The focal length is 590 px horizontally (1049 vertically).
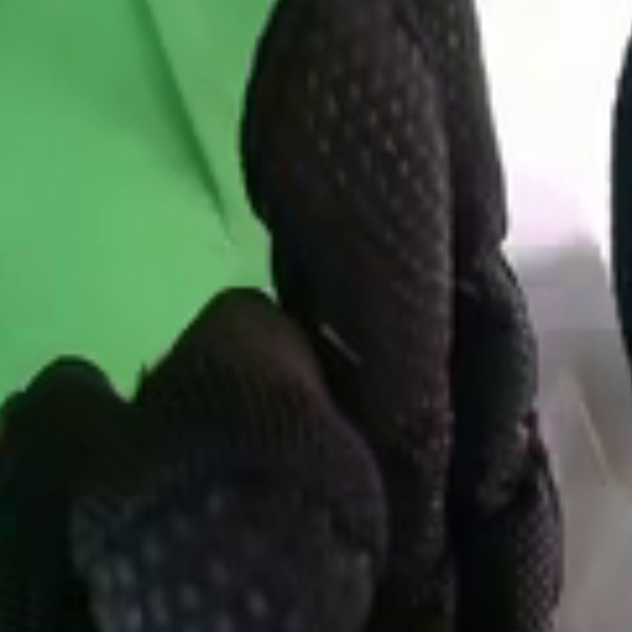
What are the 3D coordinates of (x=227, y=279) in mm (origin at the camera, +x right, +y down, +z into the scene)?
(-193, -42, 1291)

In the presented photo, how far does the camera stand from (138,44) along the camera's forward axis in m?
1.219

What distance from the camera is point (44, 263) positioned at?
3.579 ft

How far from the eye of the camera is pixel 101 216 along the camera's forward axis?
3.785 feet

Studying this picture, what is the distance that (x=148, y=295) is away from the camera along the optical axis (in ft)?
3.920

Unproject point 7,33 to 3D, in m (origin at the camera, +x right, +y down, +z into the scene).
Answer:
(-0.556, -0.284, 1.085)

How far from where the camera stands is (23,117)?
42.78 inches

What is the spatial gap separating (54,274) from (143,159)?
220 mm

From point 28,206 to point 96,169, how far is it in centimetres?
13.1

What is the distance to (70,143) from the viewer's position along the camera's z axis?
1130mm

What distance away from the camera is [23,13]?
1102mm

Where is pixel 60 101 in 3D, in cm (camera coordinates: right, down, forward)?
(-48.1, -22.4, 112.6)

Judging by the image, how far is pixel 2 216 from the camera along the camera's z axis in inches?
41.59

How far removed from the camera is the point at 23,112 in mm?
1087
